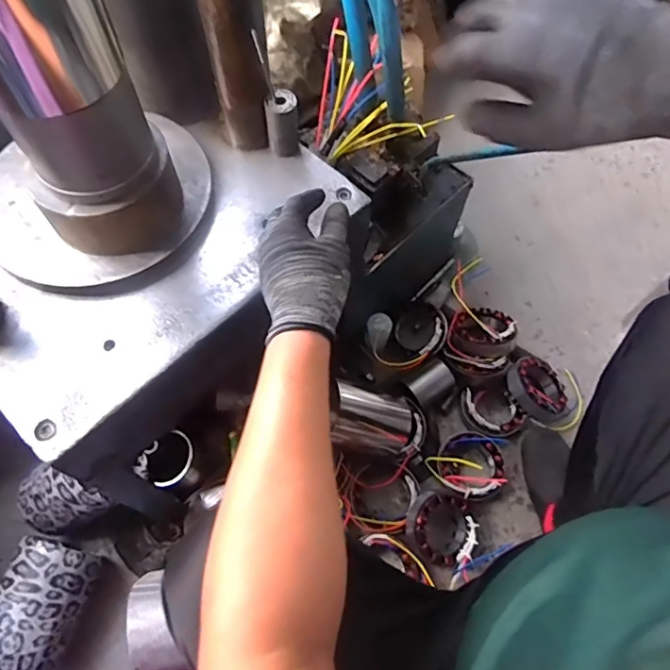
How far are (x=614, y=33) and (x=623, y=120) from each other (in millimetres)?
47

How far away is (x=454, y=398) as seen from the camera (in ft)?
3.22

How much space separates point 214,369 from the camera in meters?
0.94

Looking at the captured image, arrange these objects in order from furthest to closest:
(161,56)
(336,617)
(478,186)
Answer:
(478,186)
(161,56)
(336,617)

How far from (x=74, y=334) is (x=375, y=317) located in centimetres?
50.0

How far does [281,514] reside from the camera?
377 millimetres

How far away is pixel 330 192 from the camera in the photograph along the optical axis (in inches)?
25.70

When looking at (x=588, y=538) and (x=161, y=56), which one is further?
(x=161, y=56)

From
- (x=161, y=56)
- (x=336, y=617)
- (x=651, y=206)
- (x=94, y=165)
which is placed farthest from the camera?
(x=651, y=206)

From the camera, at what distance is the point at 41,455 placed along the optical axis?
19.87 inches

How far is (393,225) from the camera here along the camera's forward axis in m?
0.84

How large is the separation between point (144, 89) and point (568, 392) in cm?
87.4

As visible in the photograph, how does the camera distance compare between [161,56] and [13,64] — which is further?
[161,56]

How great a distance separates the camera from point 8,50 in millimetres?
401

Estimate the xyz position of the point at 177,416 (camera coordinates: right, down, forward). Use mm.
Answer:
(-251, 130, 842)

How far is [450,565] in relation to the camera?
2.730 ft

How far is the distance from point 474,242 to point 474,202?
0.09 m

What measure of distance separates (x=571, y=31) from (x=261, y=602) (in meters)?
0.40

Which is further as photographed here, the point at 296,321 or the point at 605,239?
the point at 605,239

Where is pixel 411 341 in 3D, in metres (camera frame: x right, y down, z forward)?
(0.152, 0.012, 1.040)

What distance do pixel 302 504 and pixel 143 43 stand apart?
53.2 cm

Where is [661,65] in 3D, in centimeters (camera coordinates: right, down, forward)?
(18.0, -14.9, 29.0)

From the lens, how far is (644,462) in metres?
0.53
